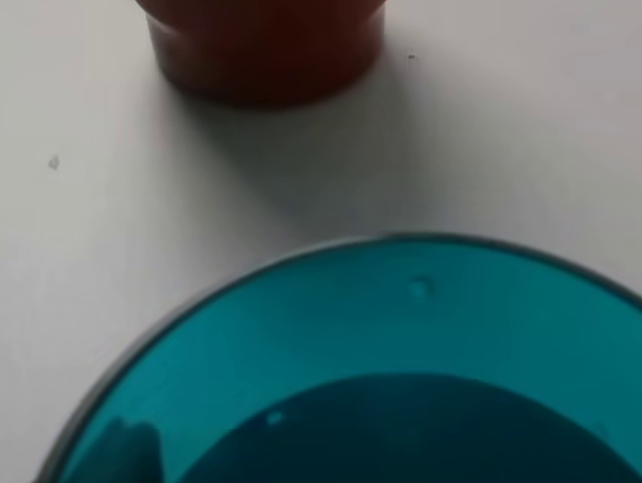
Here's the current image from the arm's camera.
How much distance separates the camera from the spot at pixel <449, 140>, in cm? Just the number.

25.3

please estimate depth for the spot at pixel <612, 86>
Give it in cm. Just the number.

26.5

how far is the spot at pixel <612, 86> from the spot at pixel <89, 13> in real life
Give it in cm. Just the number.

16.0

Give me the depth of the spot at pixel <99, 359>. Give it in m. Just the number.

0.209

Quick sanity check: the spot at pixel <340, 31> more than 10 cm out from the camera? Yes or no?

yes

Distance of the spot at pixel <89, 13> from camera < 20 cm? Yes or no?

no

